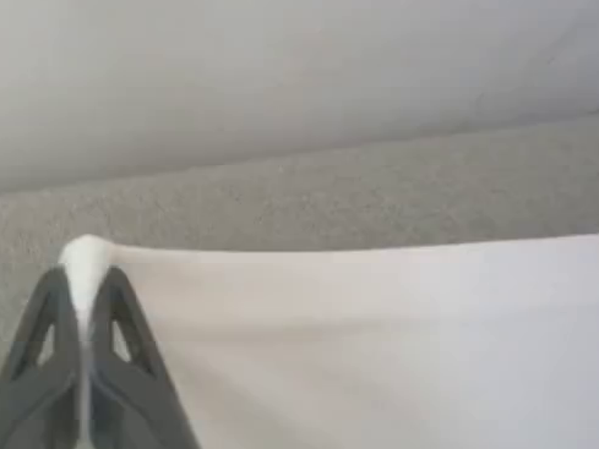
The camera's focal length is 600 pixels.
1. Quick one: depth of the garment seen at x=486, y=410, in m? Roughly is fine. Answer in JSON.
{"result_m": 0.20}
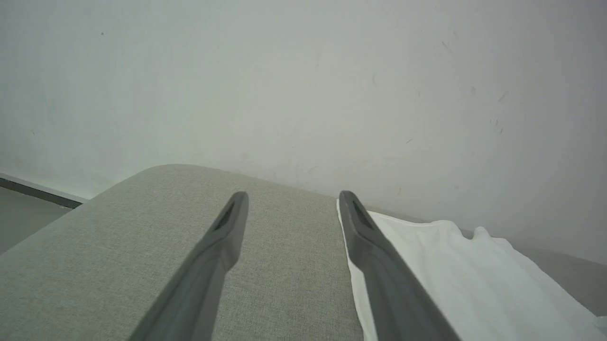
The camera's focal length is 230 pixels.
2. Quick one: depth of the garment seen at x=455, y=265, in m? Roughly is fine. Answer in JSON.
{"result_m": 0.31}
